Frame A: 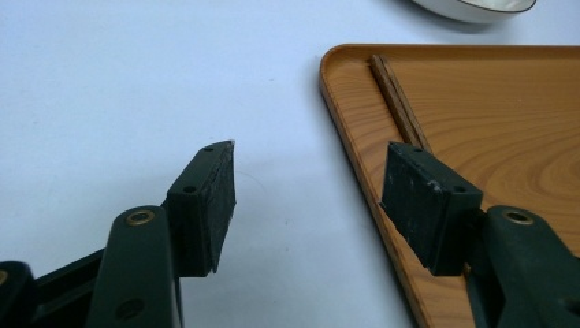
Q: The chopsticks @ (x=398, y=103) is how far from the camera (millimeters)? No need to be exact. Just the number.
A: 196
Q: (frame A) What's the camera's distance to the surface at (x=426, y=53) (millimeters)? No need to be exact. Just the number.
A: 231
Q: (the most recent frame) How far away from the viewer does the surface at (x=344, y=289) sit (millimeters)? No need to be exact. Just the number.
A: 136
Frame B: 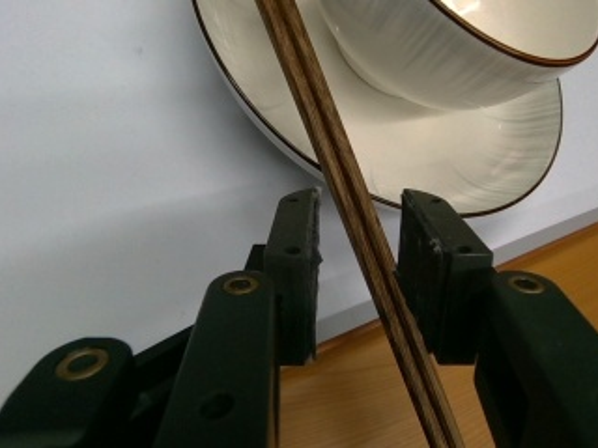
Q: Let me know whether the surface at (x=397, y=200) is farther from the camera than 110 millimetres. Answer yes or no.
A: Yes
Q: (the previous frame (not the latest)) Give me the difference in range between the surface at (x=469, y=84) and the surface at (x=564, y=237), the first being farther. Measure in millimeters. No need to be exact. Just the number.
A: 52
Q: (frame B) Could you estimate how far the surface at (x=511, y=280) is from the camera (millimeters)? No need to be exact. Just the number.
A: 71
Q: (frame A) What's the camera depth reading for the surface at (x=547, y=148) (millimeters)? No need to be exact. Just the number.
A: 218
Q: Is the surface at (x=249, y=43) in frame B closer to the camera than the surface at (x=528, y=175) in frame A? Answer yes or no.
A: Yes
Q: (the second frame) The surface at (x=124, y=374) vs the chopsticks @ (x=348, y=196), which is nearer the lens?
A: surface at (x=124, y=374)
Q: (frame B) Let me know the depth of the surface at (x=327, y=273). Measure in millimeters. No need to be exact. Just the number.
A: 151
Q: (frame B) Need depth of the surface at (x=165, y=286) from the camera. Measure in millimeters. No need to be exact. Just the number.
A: 129
